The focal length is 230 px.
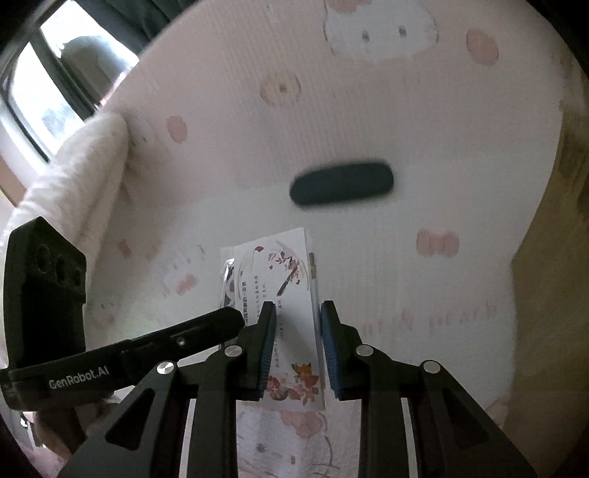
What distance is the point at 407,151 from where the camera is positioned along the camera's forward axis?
0.30m

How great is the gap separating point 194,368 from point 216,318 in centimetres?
4.4

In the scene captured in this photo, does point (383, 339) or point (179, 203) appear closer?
point (383, 339)

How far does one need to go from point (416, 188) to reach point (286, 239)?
0.23 metres

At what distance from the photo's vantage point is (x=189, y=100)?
13.83 inches

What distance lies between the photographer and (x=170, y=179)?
0.50m

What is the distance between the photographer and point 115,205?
1.577 ft

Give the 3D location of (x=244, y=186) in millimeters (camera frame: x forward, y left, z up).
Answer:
(432, 102, 120)

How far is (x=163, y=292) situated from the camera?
0.39 m

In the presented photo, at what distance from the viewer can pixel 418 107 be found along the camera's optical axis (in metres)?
0.26

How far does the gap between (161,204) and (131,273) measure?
209mm

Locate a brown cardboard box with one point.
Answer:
[552,294]

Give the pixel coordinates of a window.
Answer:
(37, 92)

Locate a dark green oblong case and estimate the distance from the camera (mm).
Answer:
(341, 184), 305 mm

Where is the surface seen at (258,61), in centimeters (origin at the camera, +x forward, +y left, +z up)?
(27.3, 6.1, 30.2)

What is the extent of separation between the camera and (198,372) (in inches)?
2.69

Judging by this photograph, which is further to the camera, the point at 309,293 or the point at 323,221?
the point at 323,221

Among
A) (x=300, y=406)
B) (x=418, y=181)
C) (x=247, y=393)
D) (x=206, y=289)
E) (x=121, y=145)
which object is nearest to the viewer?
(x=247, y=393)

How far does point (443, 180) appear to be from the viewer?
0.27 m

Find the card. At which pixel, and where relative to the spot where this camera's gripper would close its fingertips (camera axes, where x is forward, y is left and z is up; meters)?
(276, 272), offset (0.011, 0.013, 0.020)

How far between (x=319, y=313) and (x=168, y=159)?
542mm
